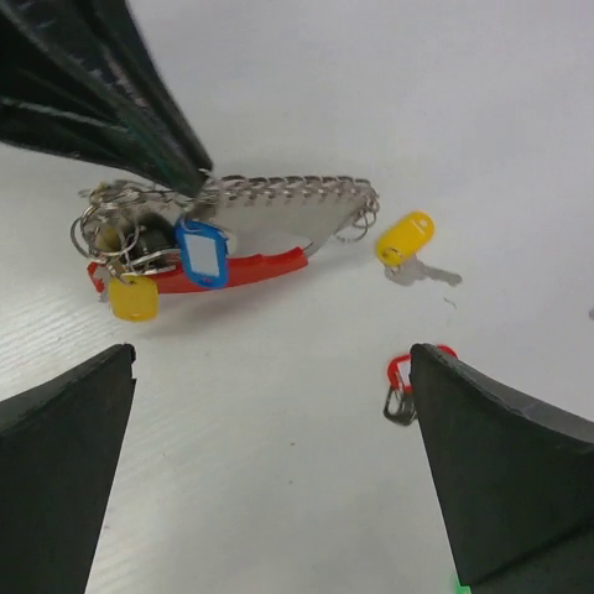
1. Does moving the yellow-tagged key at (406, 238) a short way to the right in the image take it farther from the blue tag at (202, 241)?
Yes
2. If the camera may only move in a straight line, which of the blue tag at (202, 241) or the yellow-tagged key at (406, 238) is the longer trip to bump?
The yellow-tagged key
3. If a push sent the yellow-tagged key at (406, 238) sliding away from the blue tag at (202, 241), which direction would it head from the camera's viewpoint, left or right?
Right
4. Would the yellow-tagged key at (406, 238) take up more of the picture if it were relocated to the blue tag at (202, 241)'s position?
Yes
